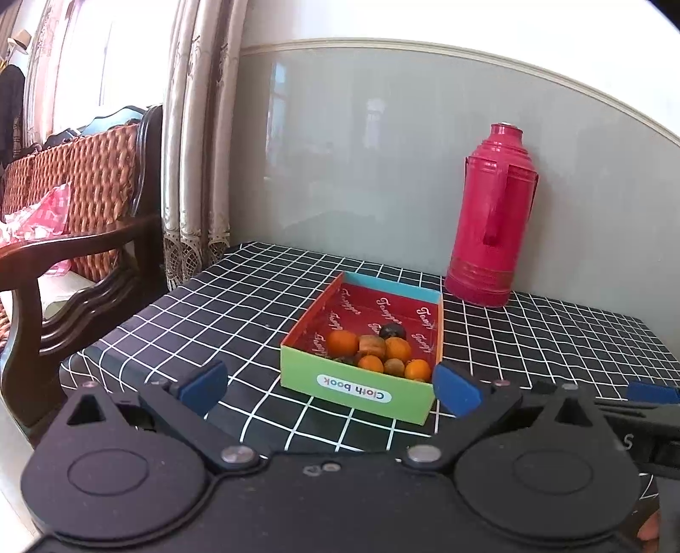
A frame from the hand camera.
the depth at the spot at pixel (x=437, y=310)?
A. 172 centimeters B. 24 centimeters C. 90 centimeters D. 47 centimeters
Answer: D
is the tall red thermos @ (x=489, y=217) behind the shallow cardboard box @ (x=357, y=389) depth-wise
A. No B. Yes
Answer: B
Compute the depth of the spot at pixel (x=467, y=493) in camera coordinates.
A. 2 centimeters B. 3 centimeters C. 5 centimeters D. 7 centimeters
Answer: C
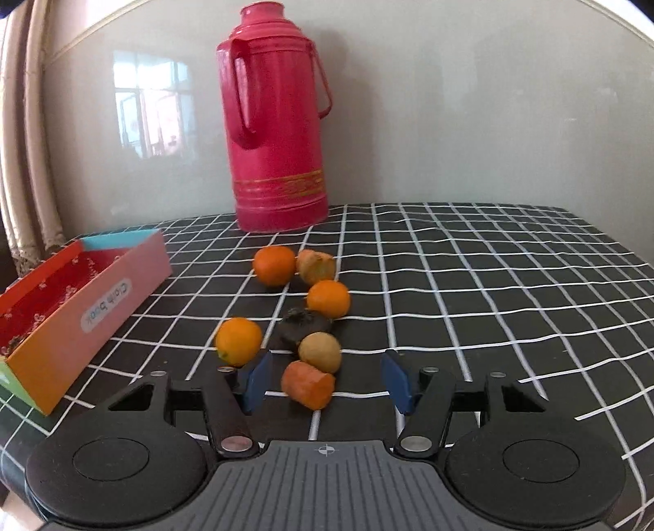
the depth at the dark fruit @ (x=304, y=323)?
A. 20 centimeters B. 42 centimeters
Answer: A
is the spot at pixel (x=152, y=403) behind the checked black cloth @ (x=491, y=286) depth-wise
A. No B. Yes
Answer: A
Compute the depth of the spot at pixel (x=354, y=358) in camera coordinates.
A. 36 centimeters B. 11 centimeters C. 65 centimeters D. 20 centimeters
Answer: D
